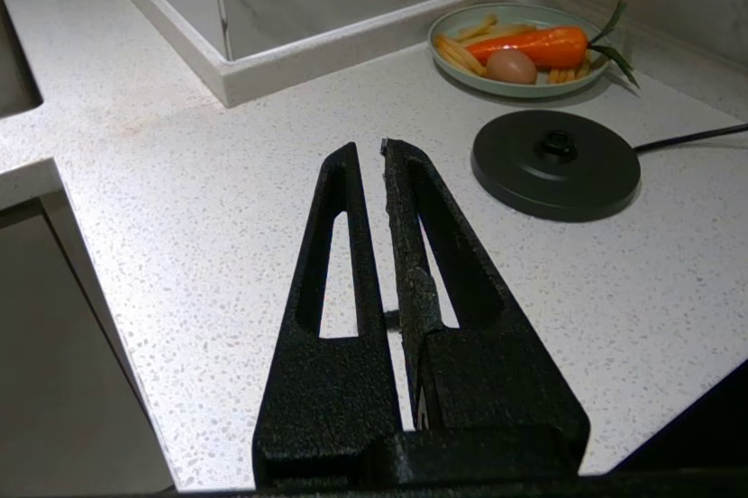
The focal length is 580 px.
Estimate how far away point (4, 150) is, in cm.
54.2
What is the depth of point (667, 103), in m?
0.561
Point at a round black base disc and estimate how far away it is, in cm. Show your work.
Position in the image: (554, 163)
Endpoints: (472, 151), (639, 179)
Size in the image = sqrt((639 - 472)^2 + (179 - 151)^2) = 169 px
Real size ≈ 13.2 cm
Depth = focal length * real size / size in the image = 580 * 13.2 / 169 = 45.3 cm
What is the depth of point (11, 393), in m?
0.671
